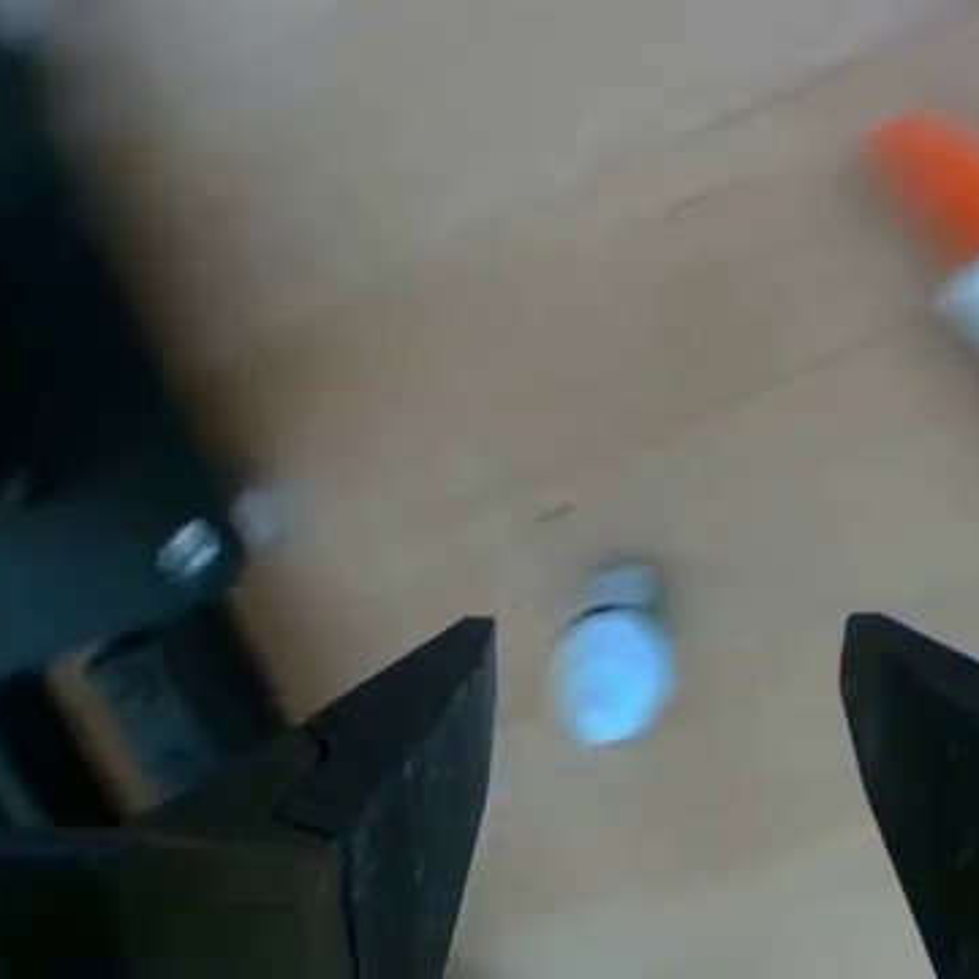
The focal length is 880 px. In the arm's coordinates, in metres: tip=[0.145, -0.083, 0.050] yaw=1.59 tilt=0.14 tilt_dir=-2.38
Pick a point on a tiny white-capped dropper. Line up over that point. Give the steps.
Tiny white-capped dropper: pixel (610, 667)
Spot straight below the gripper: (648, 516)
Gap right in the picture ≈ -0.006 m
Gap up in the picture ≈ -0.018 m
Picture right, in the arm's axes = (cos(yaw), sin(yaw)) = (cos(1.59), sin(1.59)) = (-0.019, 1.000)
Picture up, in the arm's axes = (-sin(yaw), cos(yaw)) = (-1.000, -0.019)
Move = gap right * picture right + gap up * picture up = -0.006 * (-0.019, 1.000) + (-0.018) * (-1.000, -0.019) = (0.018, -0.006) m
Target = tip + move = (0.145, -0.083) + (0.018, -0.006) = (0.163, -0.089) m
Distance to move = sqrt(0.018^2 + (-0.006)^2) = 0.019 m
Lined up before moving (within 0.02 m)? 0.019 < 0.02, so yes
